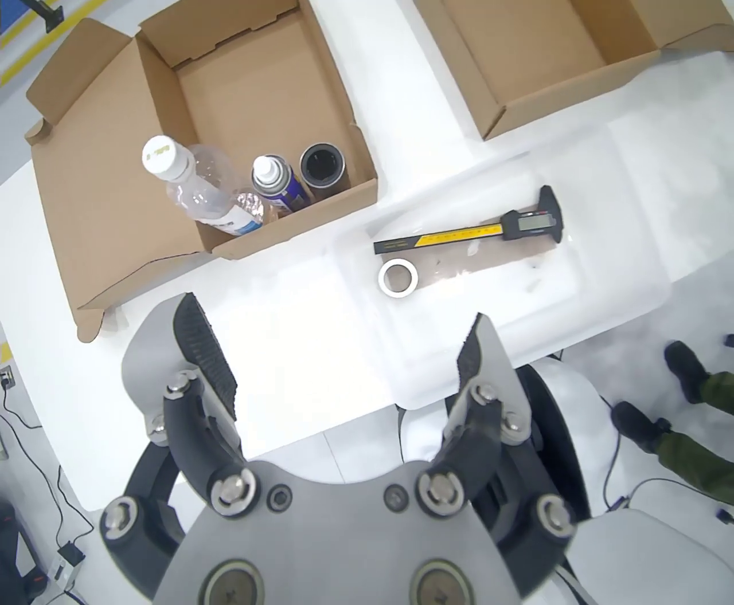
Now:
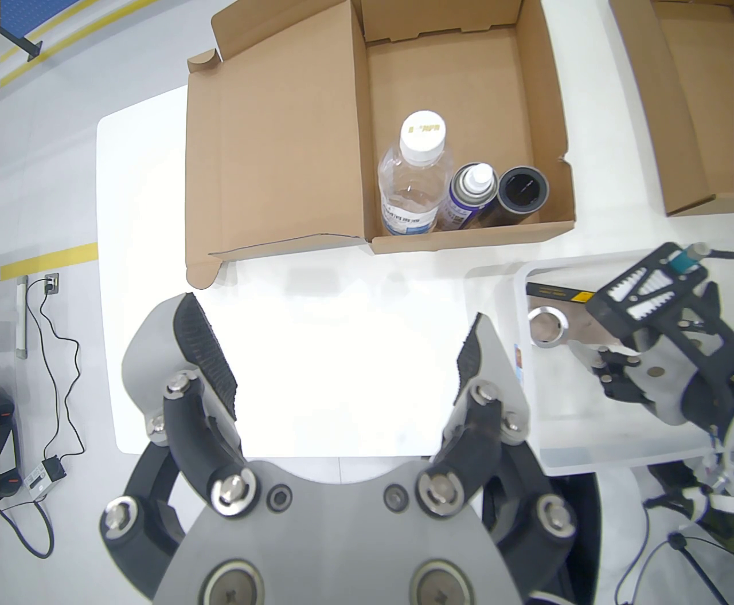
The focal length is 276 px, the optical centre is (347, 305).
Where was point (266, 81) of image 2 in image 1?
[90, 133]
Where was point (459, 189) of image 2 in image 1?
[257, 184]
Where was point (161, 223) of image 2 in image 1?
[48, 292]
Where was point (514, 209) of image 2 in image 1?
[319, 185]
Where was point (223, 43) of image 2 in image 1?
[46, 111]
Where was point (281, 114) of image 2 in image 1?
[108, 159]
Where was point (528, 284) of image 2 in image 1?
[375, 244]
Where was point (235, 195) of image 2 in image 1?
[95, 245]
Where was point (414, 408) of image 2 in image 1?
[317, 386]
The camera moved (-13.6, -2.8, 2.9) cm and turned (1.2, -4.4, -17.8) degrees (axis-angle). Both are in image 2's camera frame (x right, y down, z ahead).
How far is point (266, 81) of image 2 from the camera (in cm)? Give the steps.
In image 1: (90, 133)
Lens distortion: too large to triangulate
Depth by eye ~ 35.8 cm
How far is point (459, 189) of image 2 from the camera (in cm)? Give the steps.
In image 1: (257, 184)
Lens distortion: small
With the camera's turn undone = (257, 184) rotated by (-1.2, 4.4, 17.8) degrees = (319, 175)
Parallax in x = 319 - 459 = -140 px
Pixels from centre = 319 - 347 = -28 px
Depth = (focal length * move right - pixels from centre * move ahead) / parallax = (276 * (-13.6) - (-28) * 2.9) / (-140) = (-3753.6 - (-81.2)) / (-140) = -3672.4 / (-140) = 26.2 cm
